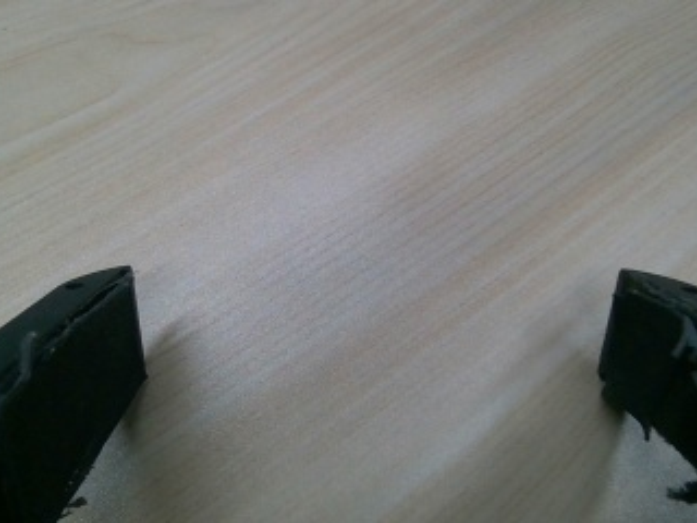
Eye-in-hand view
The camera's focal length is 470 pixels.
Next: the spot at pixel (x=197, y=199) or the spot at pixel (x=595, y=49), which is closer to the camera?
spot at pixel (x=197, y=199)
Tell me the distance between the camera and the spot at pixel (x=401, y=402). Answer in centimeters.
10.0
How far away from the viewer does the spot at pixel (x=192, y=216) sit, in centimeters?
11.6
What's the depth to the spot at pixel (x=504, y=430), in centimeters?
9.9
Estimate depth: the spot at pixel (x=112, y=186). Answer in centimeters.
11.9
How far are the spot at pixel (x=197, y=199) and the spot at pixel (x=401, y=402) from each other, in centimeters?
7.0
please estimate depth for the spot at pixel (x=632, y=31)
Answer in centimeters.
15.1
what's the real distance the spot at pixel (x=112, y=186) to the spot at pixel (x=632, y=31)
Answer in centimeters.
16.2
